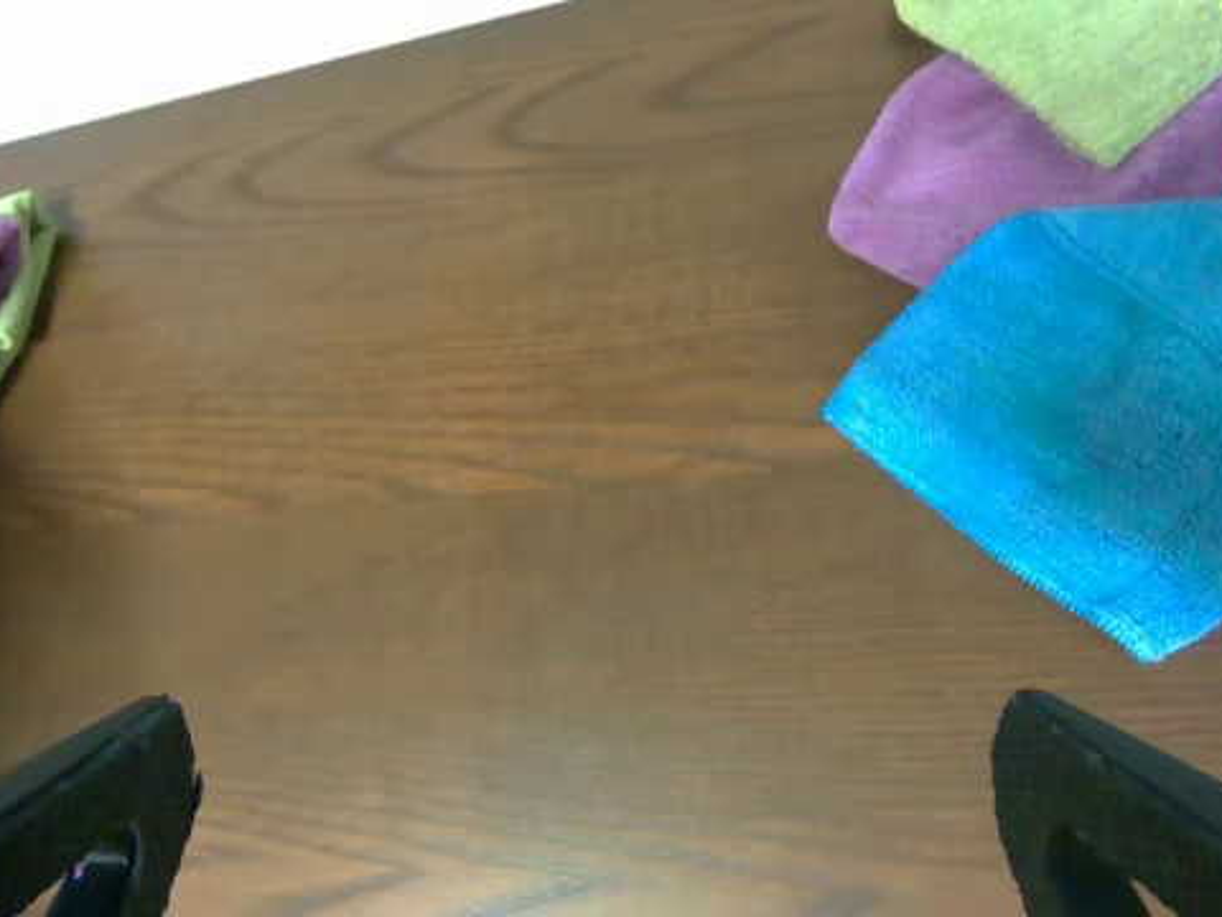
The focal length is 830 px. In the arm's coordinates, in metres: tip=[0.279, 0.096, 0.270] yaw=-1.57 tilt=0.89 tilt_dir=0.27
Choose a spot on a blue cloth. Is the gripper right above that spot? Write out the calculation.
Blue cloth: pixel (1123, 396)
Going straight down, the gripper lands at: (791, 804)
Offset right in the picture ≈ 0.150 m
Offset up in the picture ≈ 0.156 m
Picture right, in the arm's axes = (cos(yaw), sin(yaw)) = (cos(-1.57), sin(-1.57)) = (0.001, -1.000)
Picture up, in the arm's axes = (-sin(yaw), cos(yaw)) = (1.000, 0.001)
Move = offset right × picture right + offset up × picture up = 0.150 × (0.001, -1.000) + 0.156 × (1.000, 0.001) = (0.156, -0.150) m
New position = tip + move = (0.279, 0.096) + (0.156, -0.150) = (0.435, -0.054) m
Distance to move = √(0.156² + (-0.150)²) = 0.216 m
Lined up (within 0.02 m)? 0.216 ≥ 0.02, so no
